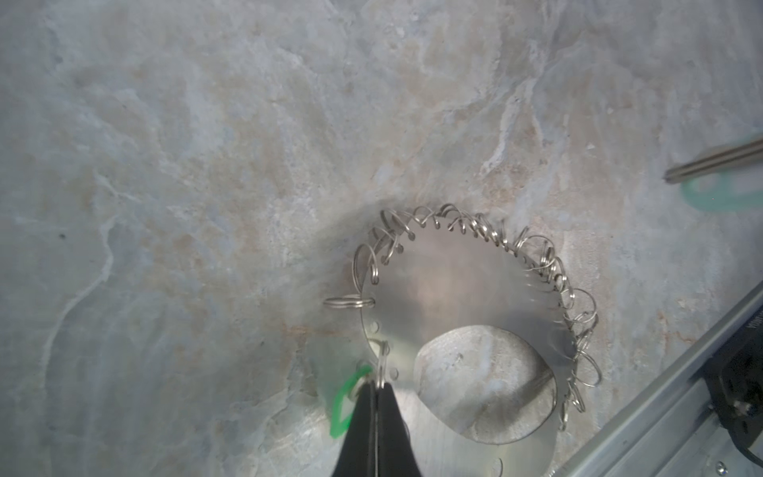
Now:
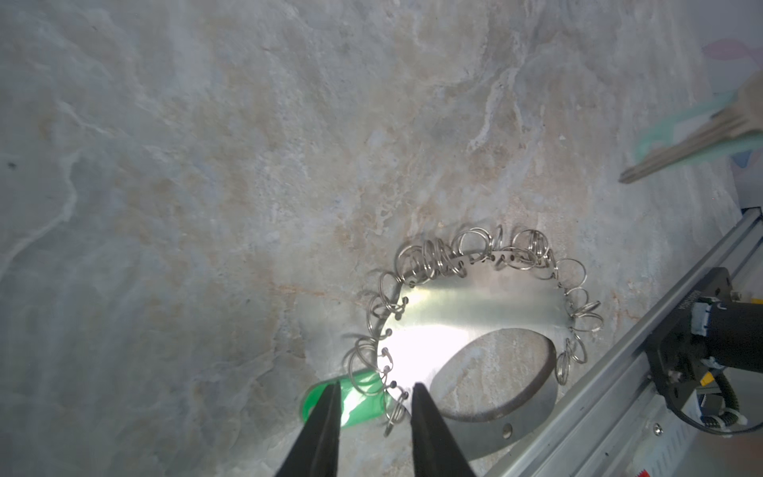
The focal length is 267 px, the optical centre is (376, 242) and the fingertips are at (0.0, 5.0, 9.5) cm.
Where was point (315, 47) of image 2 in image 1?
[319, 91]
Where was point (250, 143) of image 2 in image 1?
[261, 193]
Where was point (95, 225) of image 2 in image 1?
[129, 282]
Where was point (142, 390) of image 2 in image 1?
[170, 429]
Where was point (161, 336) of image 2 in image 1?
[186, 380]
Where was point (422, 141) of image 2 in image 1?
[431, 170]
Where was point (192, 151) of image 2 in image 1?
[208, 207]
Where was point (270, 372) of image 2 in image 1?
[285, 410]
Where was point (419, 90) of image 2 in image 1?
[426, 118]
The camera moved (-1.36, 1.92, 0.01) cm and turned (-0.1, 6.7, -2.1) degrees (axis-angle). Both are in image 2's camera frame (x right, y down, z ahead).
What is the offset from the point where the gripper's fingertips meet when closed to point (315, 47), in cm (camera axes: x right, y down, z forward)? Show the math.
Match in image 1: (319, 91)
Lens distortion: small
With the camera's turn undone = (319, 91) rotated by (0.1, -6.7, 2.1) degrees = (291, 83)
Shift in y = 83 - 47 = 36 px
Pixels from centre = 83 - 242 = -159 px
Depth = (focal length * move down - pixels from centre * move ahead) / shift = (267 * 1.92 - (-159) * 0.01) / 36 = (512.64 - (-1.59)) / 36 = 514.23 / 36 = 14.3 cm
Right of the camera ≈ -3.3 cm
Down from the camera ≈ -9.8 cm
From the fingertips = (right, down, depth) - fingertips = (-3.3, -9.8, 14.3) - (0.0, 5.0, 9.5) = (-3.3, -14.8, 4.8) cm
Is that point where the fingertips would close? no
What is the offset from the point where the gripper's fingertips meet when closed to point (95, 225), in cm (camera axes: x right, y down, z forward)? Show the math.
Match in image 1: (129, 282)
Lens distortion: small
With the camera's turn undone = (129, 282) rotated by (0.1, -6.7, 2.1) degrees = (62, 276)
Shift in y = 276 - 225 = 51 px
Pixels from centre = 276 - 242 = 34 px
Depth = (focal length * move down - pixels from centre * move ahead) / shift = (267 * 1.92 - 34 * 0.01) / 51 = (512.64 - 0.34) / 51 = 512.3 / 51 = 10.0 cm
Right of the camera = (x - centre x) * depth / focal length = (95 - 376) * 10.0 / 267 = -10.5 cm
Down from the camera = (y - centre y) * depth / focal length = (225 - 242) * 10.0 / 267 = -0.6 cm
From the fingertips = (right, down, depth) - fingertips = (-10.5, -0.6, 10.0) - (0.0, 5.0, 9.5) = (-10.5, -5.6, 0.5) cm
Is that point where the fingertips would close? no
